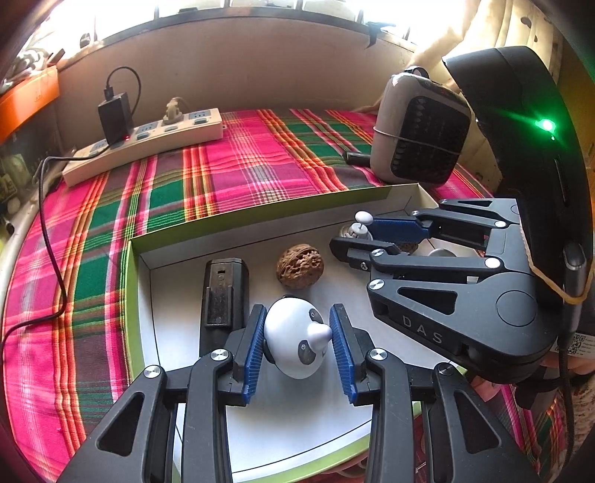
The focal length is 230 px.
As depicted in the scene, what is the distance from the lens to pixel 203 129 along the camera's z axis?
249mm

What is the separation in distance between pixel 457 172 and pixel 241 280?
0.420 metres

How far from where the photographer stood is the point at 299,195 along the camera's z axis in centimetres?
21.1

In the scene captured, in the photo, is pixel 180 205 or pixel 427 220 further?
pixel 180 205

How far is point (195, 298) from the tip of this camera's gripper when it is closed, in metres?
0.067

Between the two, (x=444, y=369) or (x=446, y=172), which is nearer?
(x=444, y=369)

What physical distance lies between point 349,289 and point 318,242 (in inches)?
1.76

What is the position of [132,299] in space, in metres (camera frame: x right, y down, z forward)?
(-0.091, 0.026, 0.100)

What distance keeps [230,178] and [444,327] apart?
0.214 meters

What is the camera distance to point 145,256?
13.1 centimetres

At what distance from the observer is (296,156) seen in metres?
0.259

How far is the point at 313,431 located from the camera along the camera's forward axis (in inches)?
3.81

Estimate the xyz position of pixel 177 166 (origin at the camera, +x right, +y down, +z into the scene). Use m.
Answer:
(-0.139, -0.100, 0.225)

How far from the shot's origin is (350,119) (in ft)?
1.268

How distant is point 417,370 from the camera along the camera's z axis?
0.069m

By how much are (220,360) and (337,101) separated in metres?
0.540

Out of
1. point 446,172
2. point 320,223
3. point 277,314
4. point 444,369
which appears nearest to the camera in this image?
point 444,369

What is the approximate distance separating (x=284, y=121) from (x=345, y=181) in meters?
0.181

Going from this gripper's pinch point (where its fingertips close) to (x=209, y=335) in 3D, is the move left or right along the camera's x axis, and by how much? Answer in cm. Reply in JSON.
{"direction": "left", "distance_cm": 4.4}

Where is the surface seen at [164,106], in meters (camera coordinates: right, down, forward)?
(-0.263, -0.291, 0.329)

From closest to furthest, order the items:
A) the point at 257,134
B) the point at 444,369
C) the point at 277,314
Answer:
the point at 444,369 → the point at 277,314 → the point at 257,134

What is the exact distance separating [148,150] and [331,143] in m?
0.252

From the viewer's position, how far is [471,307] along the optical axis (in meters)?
0.061

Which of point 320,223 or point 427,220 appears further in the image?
point 320,223

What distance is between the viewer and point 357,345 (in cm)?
8.3

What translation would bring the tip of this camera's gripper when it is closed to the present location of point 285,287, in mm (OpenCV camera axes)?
(-8, -12, 19)

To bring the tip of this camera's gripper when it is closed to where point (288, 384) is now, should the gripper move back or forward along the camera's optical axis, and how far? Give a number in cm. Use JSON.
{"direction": "back", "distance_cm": 1.8}
